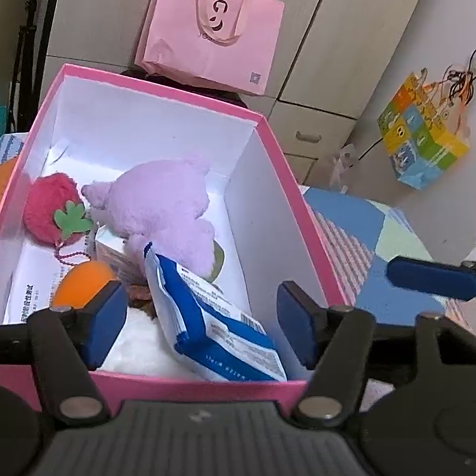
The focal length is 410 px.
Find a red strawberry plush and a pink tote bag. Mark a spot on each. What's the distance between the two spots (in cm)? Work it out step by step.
Red strawberry plush: at (51, 207), depth ≈ 29.4 cm
Pink tote bag: at (210, 21), depth ≈ 91.1 cm
Offset across the image ≈ 44.2 cm
Depth offset = 91.1 − 29.4 = 61.7 cm
Straight-line distance = √(offset across the image² + depth offset²) = √(44.2² + 61.7²) = 75.9 cm
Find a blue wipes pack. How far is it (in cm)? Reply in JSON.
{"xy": [215, 322], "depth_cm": 22.6}
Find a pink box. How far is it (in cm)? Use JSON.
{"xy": [308, 218], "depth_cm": 29.2}
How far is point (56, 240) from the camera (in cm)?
30.8
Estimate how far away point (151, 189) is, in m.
0.296
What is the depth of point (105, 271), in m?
0.281
